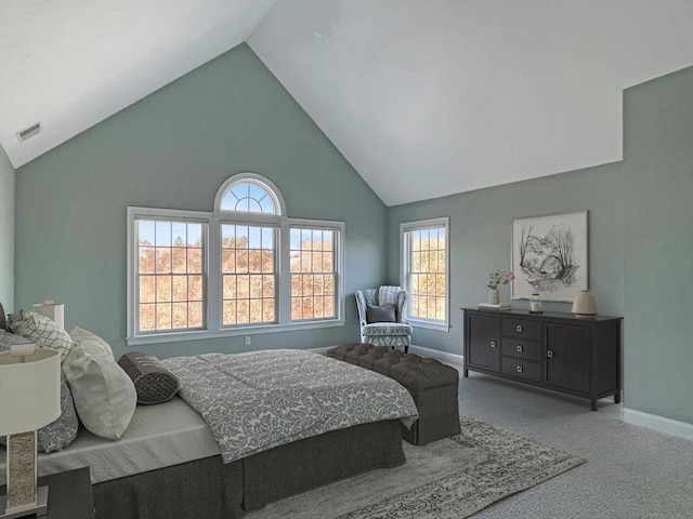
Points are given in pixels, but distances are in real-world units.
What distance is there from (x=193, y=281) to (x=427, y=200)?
366 centimetres

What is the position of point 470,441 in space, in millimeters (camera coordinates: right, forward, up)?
(960, 3422, -1412)

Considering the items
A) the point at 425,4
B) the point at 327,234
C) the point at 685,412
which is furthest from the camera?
the point at 327,234

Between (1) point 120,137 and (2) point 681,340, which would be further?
(1) point 120,137

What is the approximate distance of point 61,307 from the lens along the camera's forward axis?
377cm

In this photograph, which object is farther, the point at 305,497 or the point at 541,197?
the point at 541,197

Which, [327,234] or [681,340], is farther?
[327,234]

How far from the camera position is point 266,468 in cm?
251

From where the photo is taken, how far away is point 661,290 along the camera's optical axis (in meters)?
3.72

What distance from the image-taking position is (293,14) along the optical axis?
5.24 metres

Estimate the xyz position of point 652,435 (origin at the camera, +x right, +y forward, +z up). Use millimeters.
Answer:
(2508, 3625, -1443)

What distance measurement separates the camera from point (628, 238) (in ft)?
13.0

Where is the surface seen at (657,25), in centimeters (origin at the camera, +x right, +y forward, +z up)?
(241, 342, 181)

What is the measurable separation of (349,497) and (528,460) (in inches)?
53.4

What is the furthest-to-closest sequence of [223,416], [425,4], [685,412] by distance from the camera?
[425,4], [685,412], [223,416]

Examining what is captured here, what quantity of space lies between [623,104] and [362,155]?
3642mm

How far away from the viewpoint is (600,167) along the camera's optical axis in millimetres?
4758

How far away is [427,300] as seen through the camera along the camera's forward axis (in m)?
7.03

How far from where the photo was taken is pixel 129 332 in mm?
5305

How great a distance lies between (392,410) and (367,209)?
4.81 meters

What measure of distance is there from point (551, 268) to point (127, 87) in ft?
16.7

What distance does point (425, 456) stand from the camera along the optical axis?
3148mm

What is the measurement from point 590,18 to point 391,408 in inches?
139
